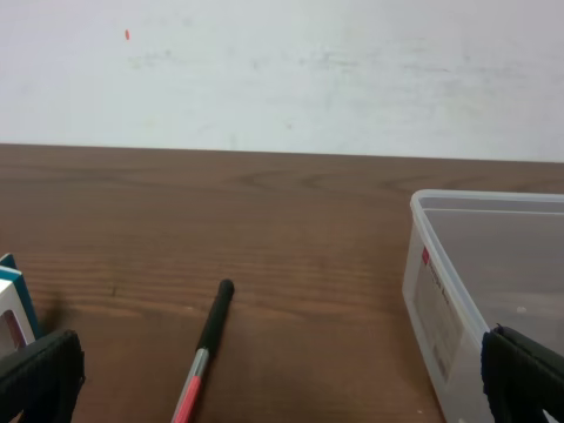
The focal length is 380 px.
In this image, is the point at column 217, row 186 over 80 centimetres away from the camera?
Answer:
Nope.
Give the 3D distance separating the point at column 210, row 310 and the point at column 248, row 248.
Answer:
9.3 centimetres.
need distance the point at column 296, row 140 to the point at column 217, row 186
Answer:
15.4 centimetres.
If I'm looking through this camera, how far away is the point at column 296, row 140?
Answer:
59.4 centimetres.
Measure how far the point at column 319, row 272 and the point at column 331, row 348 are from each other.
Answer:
9.2 centimetres.
